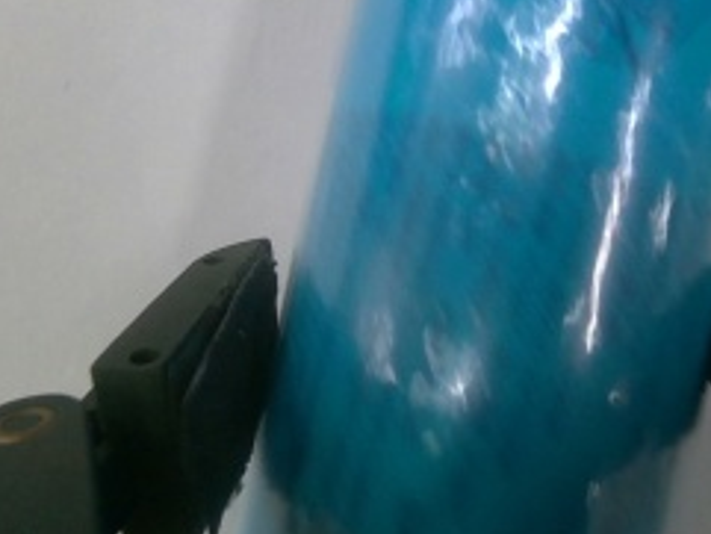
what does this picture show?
a blurry close-up of a shiny blue object in clear, plastic-looking wrapping, with a dark gripper finger next to it.
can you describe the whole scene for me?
a glossy teal-blue object wrapped in something clear and plastic-looking fills much of the view, tilted a bit. a dark gripper finger sits beside it on the left, and there's a small dark bit at the right edge. the background is a plain, pale surface.
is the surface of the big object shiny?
yes, it has bright reflections on it.
How far does the camera sit from the point near (511, 252) (centimeters)? Format: JSON
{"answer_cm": 6.1}
